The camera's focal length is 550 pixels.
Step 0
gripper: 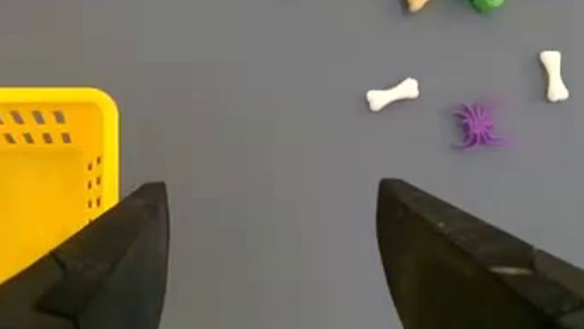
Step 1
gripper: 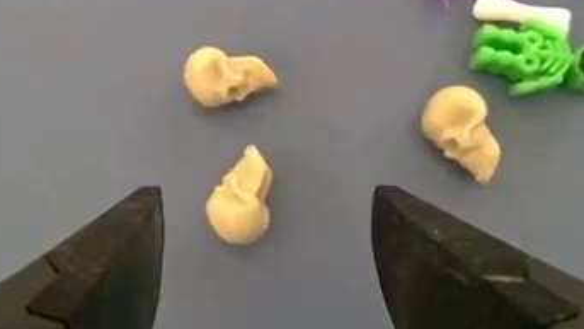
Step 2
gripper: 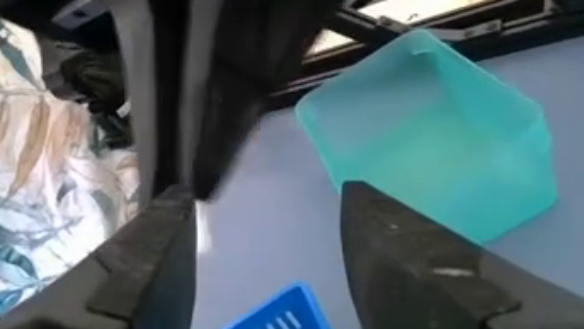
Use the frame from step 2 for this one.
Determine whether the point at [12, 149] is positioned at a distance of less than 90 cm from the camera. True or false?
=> false
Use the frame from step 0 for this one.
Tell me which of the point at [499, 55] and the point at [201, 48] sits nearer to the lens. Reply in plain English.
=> The point at [201, 48] is in front.
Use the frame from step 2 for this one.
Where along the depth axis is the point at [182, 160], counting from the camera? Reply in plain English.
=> About 13 cm.
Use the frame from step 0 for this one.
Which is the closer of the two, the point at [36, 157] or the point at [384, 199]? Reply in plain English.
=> That would be the point at [384, 199].
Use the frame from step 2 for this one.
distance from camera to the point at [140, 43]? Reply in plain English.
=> Its depth is about 14 cm.
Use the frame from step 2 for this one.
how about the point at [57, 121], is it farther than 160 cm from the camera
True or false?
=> true
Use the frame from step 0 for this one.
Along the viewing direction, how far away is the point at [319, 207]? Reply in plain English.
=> Close to 25 cm.
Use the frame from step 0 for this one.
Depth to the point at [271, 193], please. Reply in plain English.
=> Its depth is about 24 cm.
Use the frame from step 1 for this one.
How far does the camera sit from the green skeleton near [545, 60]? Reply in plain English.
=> 15 cm from the camera.
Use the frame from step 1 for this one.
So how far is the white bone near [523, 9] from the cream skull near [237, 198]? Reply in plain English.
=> Around 9 cm, point to point.
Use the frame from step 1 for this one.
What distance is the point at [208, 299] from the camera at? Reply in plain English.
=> Looks like 15 cm.
